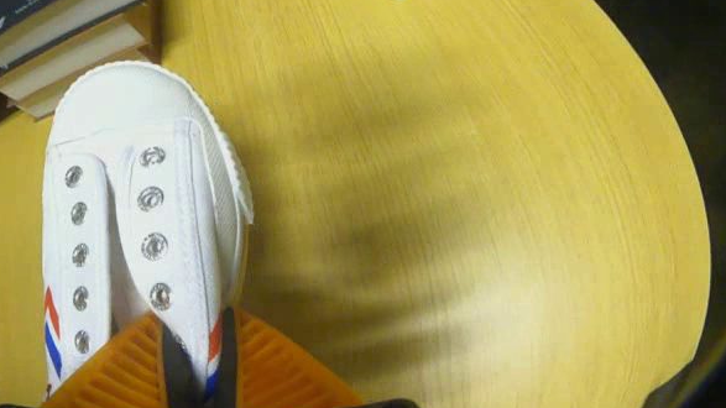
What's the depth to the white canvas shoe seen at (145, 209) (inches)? 4.8
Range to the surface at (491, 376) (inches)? 8.6
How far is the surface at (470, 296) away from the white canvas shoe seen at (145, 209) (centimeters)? 18.8
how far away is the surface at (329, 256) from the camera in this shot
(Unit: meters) 0.251
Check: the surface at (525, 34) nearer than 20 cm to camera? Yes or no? No.
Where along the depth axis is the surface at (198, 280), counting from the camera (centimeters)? 12.2
